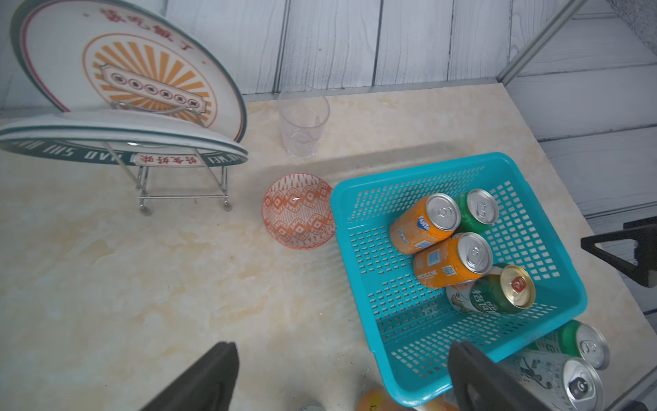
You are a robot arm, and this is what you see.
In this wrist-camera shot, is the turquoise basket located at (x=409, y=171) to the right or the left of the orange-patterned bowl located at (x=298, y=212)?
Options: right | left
right
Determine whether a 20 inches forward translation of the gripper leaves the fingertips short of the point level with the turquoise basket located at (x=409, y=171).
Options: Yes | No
No
